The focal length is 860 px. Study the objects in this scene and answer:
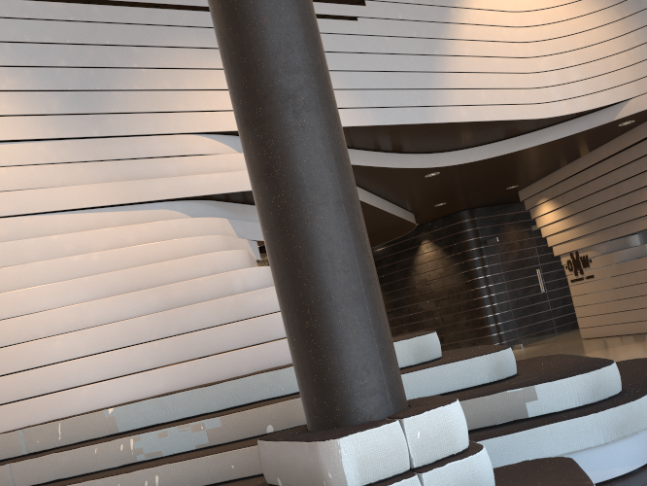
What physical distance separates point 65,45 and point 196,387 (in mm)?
2968

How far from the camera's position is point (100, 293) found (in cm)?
578

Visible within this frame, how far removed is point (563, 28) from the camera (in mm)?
10329

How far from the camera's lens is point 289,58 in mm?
3059

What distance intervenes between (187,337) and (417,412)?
9.58ft

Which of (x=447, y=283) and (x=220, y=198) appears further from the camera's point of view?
(x=447, y=283)

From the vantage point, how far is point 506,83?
980 centimetres

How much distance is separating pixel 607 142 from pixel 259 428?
8581 mm

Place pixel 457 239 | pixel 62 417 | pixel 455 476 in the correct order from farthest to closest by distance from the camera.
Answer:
pixel 457 239 → pixel 62 417 → pixel 455 476

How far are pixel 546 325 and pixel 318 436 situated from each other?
42.6 feet

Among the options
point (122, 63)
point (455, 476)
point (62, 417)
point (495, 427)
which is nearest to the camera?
point (455, 476)

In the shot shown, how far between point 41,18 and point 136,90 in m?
0.86

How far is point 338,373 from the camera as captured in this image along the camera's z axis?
294 centimetres

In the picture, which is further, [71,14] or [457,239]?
[457,239]

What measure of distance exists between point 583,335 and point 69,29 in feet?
33.6

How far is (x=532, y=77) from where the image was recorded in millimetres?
10109

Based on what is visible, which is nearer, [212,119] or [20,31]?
[20,31]

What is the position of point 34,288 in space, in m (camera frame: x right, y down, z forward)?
(-1.92, 0.30, 5.64)

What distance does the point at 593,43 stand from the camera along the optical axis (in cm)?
1028

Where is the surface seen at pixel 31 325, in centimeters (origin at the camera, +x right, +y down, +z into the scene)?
(-191, 53, 552)

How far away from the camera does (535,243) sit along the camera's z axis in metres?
15.1

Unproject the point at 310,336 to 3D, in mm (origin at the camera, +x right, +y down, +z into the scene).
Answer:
(-46, 328, 2978)

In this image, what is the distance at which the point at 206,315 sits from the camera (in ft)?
18.4
